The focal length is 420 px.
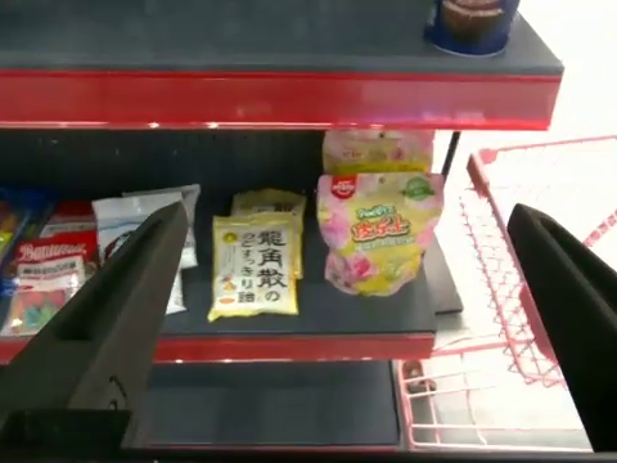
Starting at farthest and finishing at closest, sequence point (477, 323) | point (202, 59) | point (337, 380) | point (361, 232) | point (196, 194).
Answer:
point (477, 323) > point (337, 380) > point (196, 194) > point (361, 232) > point (202, 59)

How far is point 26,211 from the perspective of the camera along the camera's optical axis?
735 millimetres

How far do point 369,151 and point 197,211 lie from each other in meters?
0.333

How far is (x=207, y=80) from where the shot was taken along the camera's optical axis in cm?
29.9

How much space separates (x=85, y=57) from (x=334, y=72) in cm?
17.8

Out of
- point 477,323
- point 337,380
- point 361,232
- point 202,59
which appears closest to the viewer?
point 202,59

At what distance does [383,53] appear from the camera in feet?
1.004

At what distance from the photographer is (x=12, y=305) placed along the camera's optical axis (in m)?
0.636

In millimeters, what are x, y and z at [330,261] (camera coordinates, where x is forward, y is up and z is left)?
(648, -46, -34)

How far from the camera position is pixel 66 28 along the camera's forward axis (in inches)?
13.39

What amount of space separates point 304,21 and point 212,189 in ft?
1.610

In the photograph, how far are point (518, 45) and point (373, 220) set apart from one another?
297 millimetres

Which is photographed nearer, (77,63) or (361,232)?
(77,63)

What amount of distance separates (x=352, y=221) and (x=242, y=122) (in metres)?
0.295

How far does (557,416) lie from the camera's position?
1.053 m

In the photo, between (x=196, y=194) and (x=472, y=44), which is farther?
(x=196, y=194)

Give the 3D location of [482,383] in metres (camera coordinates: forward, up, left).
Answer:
(1.077, -0.390, -0.446)

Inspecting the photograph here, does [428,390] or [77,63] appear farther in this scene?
[428,390]

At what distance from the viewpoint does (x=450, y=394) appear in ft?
3.398

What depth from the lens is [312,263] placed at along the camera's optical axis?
70.3cm

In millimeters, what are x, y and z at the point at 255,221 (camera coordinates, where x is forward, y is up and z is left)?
(724, 16, 91)

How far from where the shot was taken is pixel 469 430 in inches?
39.22

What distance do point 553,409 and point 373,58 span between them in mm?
1114
